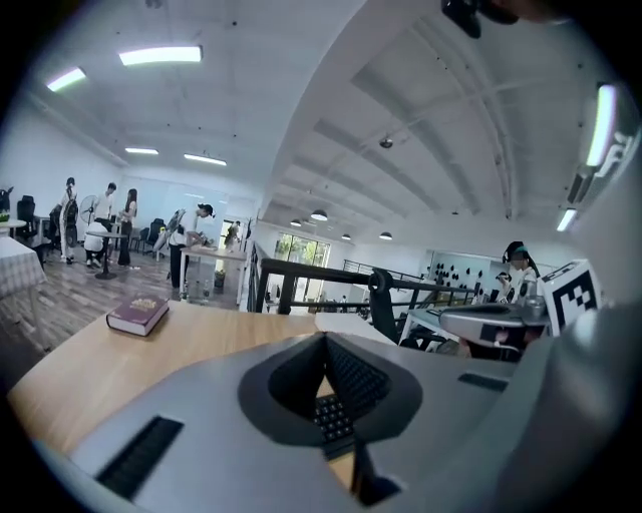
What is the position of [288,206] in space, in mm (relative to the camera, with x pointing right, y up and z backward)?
(-1667, 2542, -7364)

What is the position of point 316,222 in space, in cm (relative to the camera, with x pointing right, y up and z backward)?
(-25.2, 182.3, -798.2)

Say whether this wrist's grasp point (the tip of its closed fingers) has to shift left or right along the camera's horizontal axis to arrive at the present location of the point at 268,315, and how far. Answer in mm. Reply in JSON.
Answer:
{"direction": "left", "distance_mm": 266}

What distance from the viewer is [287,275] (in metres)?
0.820

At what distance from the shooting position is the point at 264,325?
1.932ft

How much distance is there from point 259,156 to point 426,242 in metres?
6.744

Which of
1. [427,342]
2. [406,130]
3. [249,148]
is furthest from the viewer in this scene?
[249,148]

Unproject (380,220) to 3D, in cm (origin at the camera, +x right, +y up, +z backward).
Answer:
(300.0, 180.9, -720.1)

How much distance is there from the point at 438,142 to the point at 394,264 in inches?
210.54

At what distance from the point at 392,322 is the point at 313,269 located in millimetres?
713

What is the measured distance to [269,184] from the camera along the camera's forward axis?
2606 millimetres

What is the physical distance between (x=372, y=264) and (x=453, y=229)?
407.7 centimetres

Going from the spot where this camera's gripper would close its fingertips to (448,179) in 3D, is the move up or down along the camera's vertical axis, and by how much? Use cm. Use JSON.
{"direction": "up", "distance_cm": 206.5}

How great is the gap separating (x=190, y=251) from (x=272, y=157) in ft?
12.240

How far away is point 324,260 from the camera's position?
8.850 m

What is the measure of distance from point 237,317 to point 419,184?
5216mm

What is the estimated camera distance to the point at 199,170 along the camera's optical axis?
147.38 inches

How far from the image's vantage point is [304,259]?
8496mm

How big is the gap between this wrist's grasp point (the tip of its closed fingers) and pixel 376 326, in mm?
773

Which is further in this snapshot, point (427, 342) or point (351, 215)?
point (351, 215)

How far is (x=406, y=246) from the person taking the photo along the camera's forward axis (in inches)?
246.23

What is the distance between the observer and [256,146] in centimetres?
353.1

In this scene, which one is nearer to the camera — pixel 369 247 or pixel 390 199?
pixel 390 199

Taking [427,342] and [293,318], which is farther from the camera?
[427,342]

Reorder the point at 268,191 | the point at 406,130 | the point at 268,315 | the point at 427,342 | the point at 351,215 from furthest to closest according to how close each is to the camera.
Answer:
the point at 351,215 > the point at 268,191 > the point at 406,130 > the point at 427,342 > the point at 268,315

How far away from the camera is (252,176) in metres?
4.533

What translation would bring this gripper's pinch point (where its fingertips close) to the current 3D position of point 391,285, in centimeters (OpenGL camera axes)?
(51.3, -15.7, -93.4)
